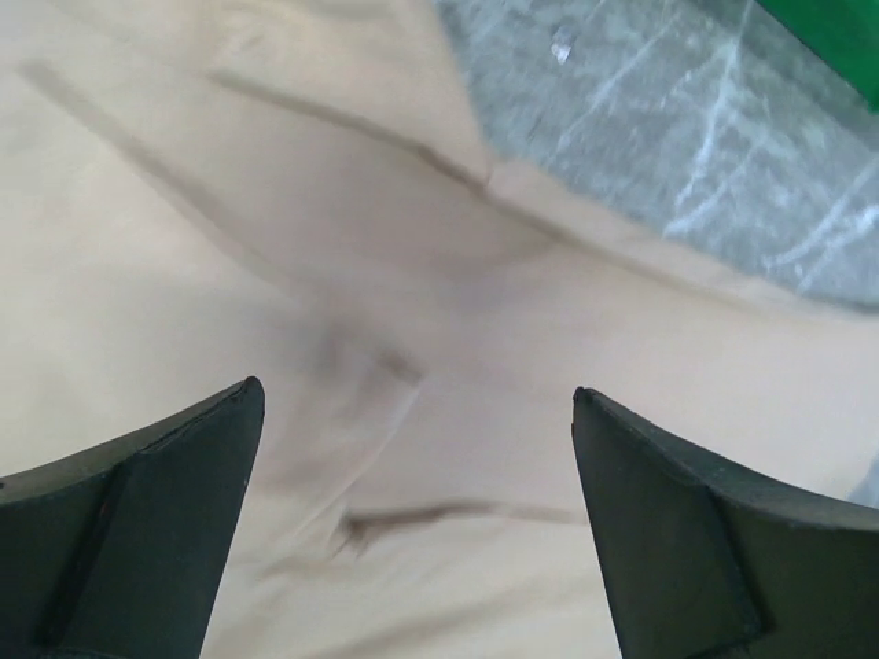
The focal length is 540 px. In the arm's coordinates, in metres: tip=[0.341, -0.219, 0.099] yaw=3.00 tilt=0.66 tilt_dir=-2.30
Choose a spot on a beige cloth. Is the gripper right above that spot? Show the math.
Beige cloth: pixel (252, 186)
Spot straight below the gripper: (344, 310)
Offset right in the image ≈ -0.033 m
Offset up in the image ≈ 0.051 m
Image right, in the arm's axes = (cos(yaw), sin(yaw)) = (cos(3.00), sin(3.00)) = (-0.990, 0.141)
Image up, in the arm's axes = (-sin(yaw), cos(yaw)) = (-0.141, -0.990)
Move = offset right × image right + offset up × image up = -0.033 × (-0.990, 0.141) + 0.051 × (-0.141, -0.990) = (0.025, -0.055) m
New position = tip + move = (0.341, -0.219) + (0.025, -0.055) = (0.366, -0.274) m
Distance to move = √(0.025² + (-0.055)²) = 0.060 m
Lined up (within 0.02 m)? 0.060 ≥ 0.02, so no
